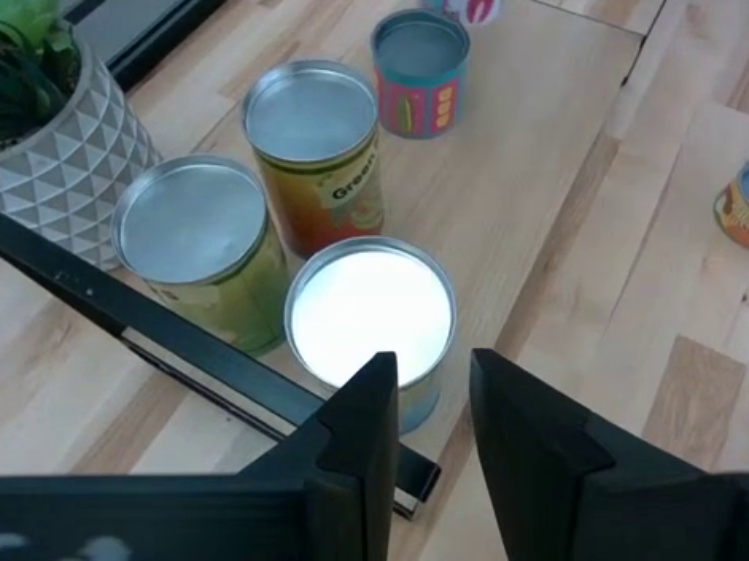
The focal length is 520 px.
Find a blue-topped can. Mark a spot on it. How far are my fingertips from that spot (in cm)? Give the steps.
Where the fingertips would meet: at (432, 373), depth ≈ 11.0 cm
Blue-topped can: at (420, 40), depth ≈ 34.4 cm
Ahead = object depth - fingertip depth = 34.4 - 11.0 = 23.4 cm
Right of the fingertips ≈ 1.4 cm
Down from the fingertips ≈ -18.2 cm
Total distance = √(ahead² + right² + down²) = √(23.4² + 1.4² + (-18.2)²) = 29.7 cm
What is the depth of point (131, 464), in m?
0.318
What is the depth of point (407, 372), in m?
0.197
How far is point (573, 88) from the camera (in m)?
0.394
